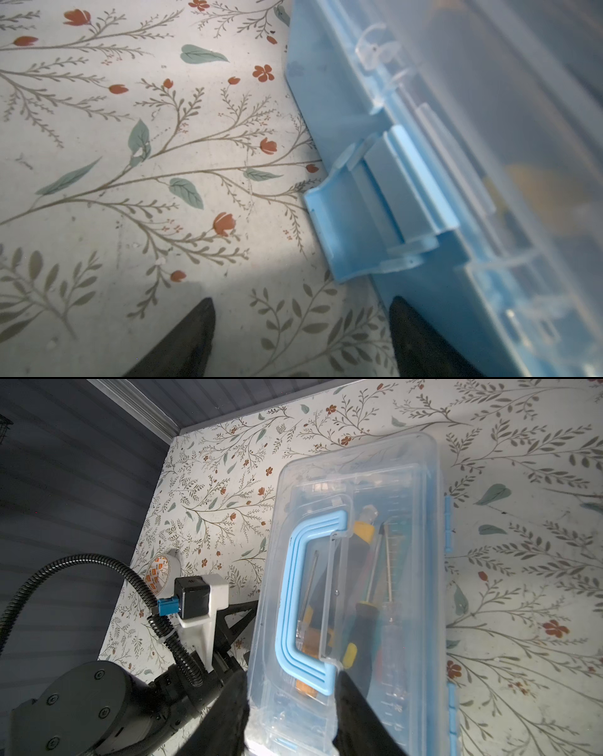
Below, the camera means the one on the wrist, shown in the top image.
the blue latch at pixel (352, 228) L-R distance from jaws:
Right by 2.5 centimeters
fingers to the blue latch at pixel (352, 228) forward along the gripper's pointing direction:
2.0 centimeters
